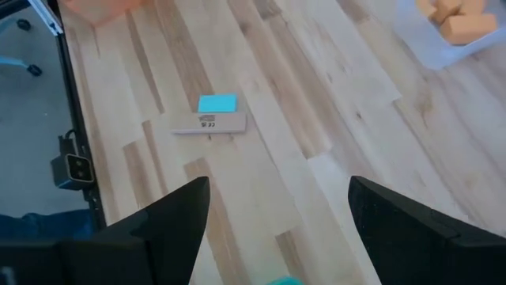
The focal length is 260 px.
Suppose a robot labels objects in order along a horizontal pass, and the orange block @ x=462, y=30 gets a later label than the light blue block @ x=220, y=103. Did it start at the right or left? left
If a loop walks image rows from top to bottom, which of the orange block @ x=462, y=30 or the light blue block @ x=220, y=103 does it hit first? the orange block
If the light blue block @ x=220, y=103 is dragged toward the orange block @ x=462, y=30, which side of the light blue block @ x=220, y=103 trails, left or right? left
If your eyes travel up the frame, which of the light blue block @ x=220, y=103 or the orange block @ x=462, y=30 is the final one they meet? the orange block
